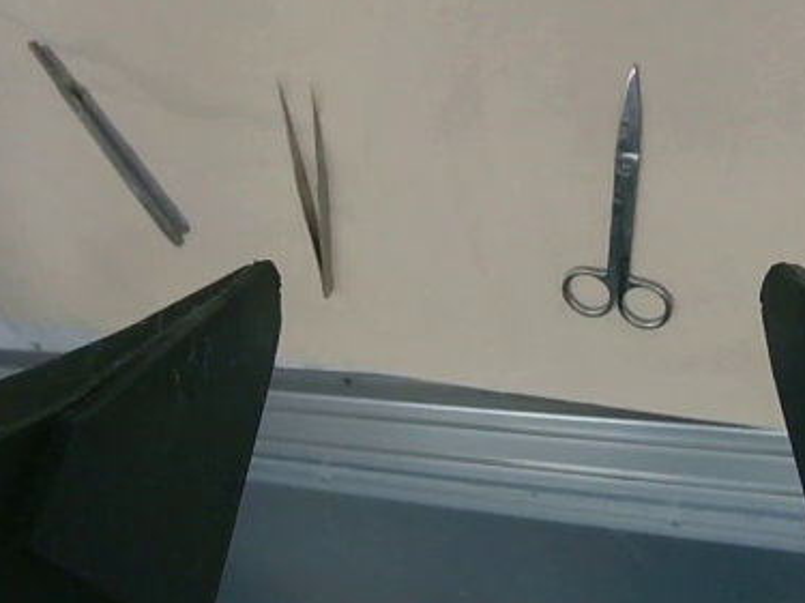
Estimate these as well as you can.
Question: find the forward offset of the thin silver instrument at column 159, row 207 from the fingertips along the gripper's pointing direction
[cm] Reply in plain English.
Answer: 21.3 cm forward.

Question: Lateral offset, tool tip to the thin silver instrument at column 159, row 207? [cm] Reply in plain English.
Answer: 21.0 cm left, roughly.

